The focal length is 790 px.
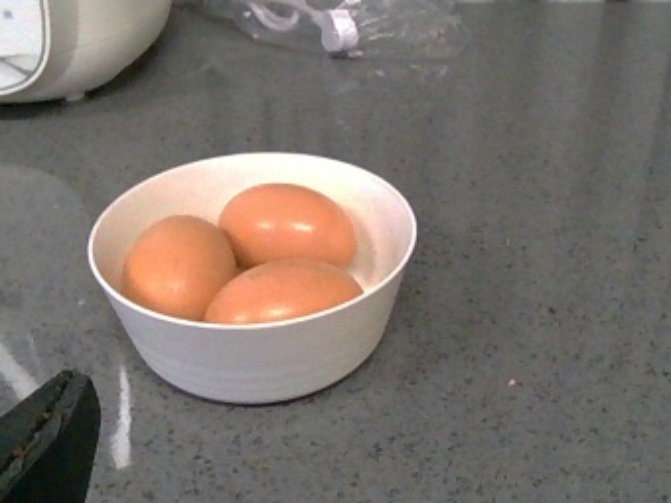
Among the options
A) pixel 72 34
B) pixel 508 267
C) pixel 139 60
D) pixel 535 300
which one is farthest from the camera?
pixel 139 60

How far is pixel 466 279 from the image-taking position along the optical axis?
13.31 inches

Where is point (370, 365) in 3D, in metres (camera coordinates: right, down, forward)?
(0.013, 0.042, 0.292)

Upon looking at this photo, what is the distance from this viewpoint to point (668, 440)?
258 mm

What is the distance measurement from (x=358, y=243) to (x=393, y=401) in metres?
0.069

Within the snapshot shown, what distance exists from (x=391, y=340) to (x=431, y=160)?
15.9cm

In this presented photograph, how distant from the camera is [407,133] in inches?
18.39

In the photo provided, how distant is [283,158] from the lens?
1.089 ft

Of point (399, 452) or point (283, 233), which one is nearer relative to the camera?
point (399, 452)

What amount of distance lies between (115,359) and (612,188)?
0.261 metres

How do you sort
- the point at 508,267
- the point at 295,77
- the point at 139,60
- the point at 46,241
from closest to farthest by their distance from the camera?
1. the point at 508,267
2. the point at 46,241
3. the point at 295,77
4. the point at 139,60

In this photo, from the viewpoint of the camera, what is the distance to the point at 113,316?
319mm

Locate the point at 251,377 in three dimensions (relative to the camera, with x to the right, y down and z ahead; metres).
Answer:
(-0.027, 0.041, 0.257)

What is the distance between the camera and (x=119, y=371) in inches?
11.48

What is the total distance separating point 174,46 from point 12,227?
0.899 ft

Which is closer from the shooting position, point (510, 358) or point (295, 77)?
point (510, 358)

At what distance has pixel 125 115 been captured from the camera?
497 millimetres

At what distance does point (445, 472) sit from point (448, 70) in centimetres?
37.1

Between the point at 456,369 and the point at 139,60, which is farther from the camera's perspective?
the point at 139,60

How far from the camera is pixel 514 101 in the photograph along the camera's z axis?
19.93 inches

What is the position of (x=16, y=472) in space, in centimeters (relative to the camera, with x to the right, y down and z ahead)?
(-3.3, 2.3, 8.2)

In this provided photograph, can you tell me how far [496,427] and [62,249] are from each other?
214mm

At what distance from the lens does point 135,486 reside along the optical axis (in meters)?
0.248
